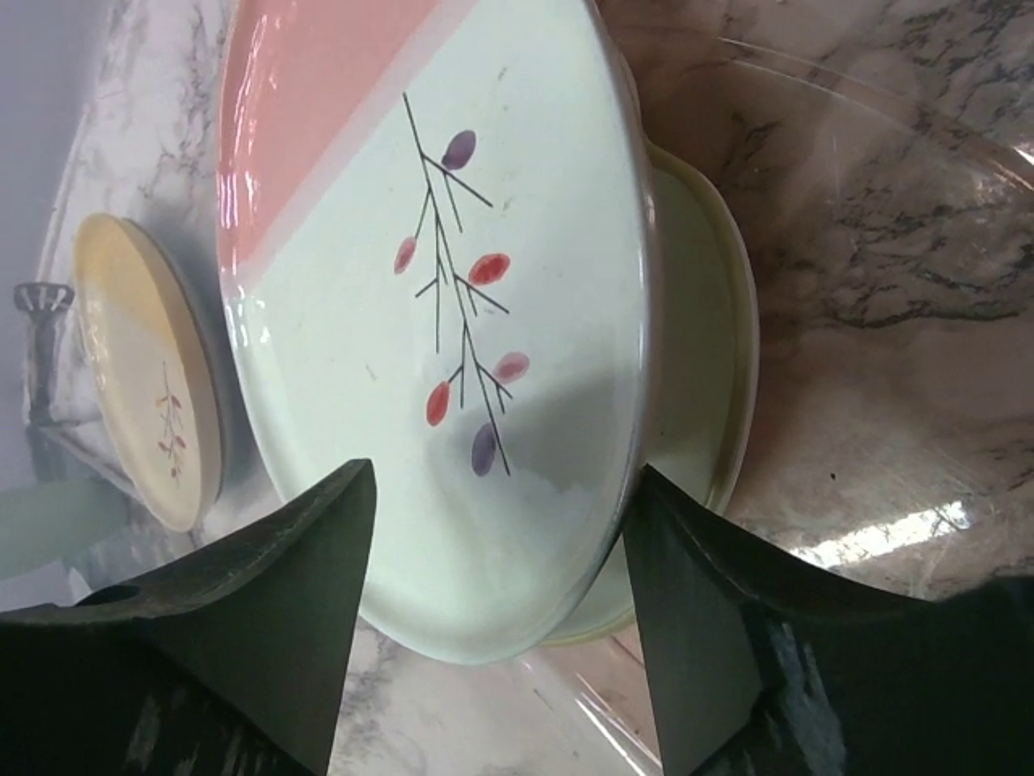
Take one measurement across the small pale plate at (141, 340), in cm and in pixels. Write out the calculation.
Real size ≈ 19.5 cm
Edges: (112, 217), (189, 528)
Size in the image = √((189 - 112)² + (528 - 217)²) = 320 px
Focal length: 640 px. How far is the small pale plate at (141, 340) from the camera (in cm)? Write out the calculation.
Distance from the camera = focal length × real size / size in the image = 640 × 19.5 / 320 = 39.0 cm
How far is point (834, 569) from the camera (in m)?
0.176
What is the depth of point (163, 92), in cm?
36.4
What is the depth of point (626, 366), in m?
0.142
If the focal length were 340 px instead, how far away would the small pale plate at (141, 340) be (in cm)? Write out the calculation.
Distance from the camera = focal length × real size / size in the image = 340 × 19.5 / 320 = 20.7 cm
